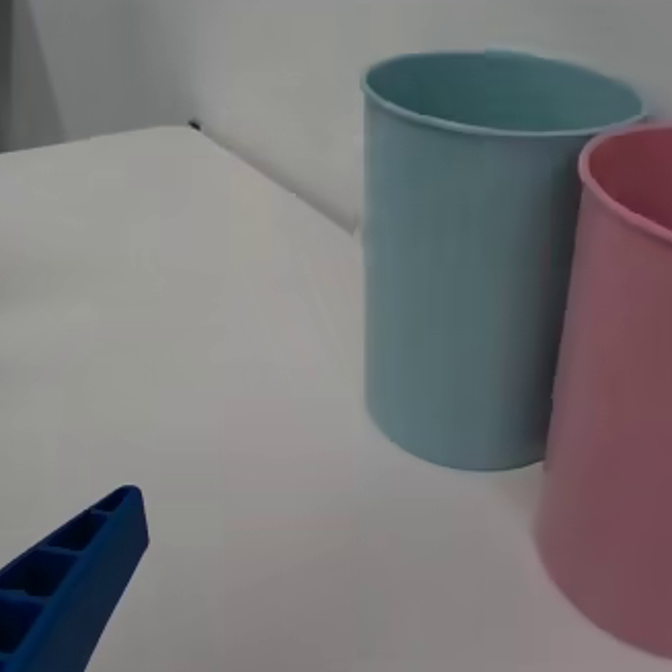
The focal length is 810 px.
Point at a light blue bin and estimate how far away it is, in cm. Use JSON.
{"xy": [471, 192], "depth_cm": 41.4}
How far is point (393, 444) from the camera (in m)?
0.524
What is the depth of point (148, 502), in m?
0.464
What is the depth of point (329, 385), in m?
0.575
